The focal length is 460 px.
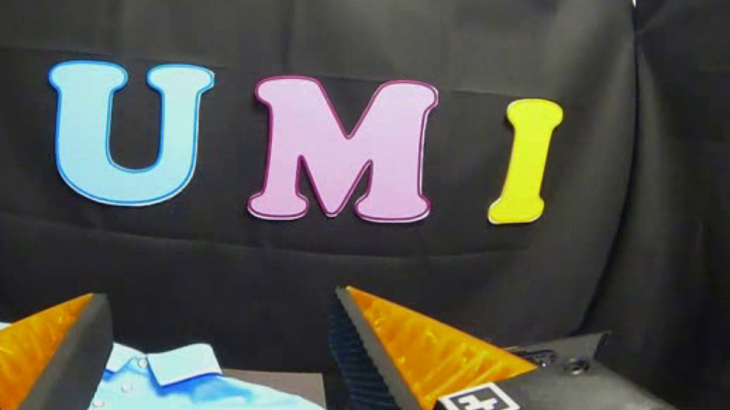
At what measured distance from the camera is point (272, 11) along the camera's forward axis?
2.636 feet

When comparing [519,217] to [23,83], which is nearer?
[23,83]

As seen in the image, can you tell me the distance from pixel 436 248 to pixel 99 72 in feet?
2.591

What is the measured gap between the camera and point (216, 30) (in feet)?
2.557

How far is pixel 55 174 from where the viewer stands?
73.5 centimetres

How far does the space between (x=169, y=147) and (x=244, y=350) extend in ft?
1.659

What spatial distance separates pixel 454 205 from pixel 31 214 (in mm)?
855

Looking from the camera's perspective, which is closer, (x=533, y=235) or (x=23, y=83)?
(x=23, y=83)

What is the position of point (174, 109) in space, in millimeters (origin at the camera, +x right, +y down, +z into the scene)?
(-351, -199, 783)

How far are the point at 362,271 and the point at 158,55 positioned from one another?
24.93 inches

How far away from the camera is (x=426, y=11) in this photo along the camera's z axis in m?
0.890

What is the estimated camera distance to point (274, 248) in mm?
885

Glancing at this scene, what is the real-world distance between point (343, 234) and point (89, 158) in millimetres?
519

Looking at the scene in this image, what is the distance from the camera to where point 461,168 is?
957 mm

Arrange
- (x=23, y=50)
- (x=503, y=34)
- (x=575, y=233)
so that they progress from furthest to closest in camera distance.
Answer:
(x=575, y=233) > (x=503, y=34) > (x=23, y=50)

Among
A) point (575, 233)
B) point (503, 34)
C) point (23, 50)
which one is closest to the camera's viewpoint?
point (23, 50)

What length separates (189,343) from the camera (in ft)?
2.870

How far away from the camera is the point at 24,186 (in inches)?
28.34

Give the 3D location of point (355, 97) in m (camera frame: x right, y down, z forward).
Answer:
(-0.014, -0.235, 0.877)

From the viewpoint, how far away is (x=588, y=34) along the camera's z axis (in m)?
1.021

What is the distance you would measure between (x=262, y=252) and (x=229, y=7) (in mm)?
553

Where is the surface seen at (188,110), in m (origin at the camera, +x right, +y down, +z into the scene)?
(-0.325, -0.197, 0.792)
